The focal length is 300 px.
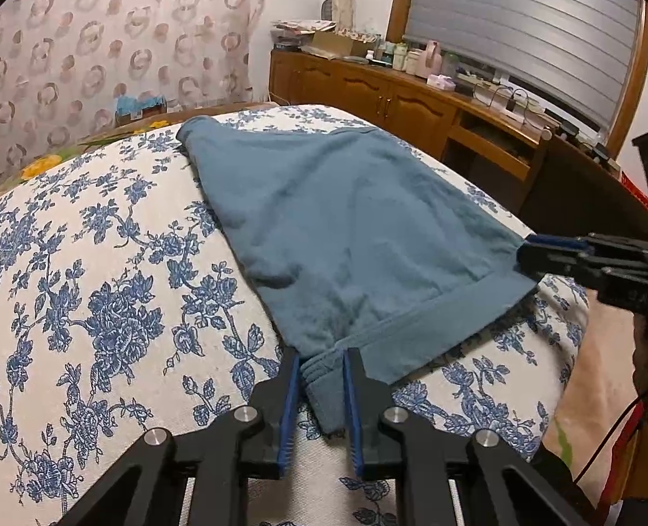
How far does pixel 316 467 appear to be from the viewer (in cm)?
9.3

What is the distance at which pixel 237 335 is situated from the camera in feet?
0.427

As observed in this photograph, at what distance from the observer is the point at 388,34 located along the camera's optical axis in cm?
144.1

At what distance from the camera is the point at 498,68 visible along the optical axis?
3.797 ft

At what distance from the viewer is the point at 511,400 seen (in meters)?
0.121

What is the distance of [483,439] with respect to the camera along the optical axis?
0.193 ft

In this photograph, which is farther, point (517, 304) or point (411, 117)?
point (411, 117)

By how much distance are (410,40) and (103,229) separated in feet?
6.506

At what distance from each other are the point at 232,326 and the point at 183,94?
1977mm

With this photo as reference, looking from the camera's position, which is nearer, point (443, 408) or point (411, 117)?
point (443, 408)

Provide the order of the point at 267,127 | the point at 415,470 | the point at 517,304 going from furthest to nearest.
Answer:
1. the point at 267,127
2. the point at 517,304
3. the point at 415,470

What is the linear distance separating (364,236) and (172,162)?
188 millimetres

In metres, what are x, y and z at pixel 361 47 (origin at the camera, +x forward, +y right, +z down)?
(1.406, 0.216, -1.273)

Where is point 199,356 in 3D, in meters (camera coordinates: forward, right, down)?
(0.119, -0.055, 0.040)

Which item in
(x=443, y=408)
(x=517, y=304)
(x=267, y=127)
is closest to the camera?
(x=443, y=408)

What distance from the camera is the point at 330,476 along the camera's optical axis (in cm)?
9.1

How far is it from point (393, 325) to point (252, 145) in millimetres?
197

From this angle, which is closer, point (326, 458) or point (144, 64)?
point (326, 458)

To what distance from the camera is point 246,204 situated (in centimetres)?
18.3

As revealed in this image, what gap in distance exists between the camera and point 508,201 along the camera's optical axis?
3.620 ft

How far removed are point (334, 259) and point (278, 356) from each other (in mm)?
62

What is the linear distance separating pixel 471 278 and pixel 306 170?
0.142 m

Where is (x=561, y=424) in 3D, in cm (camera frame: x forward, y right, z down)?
(10.5, 12.9, 8.3)
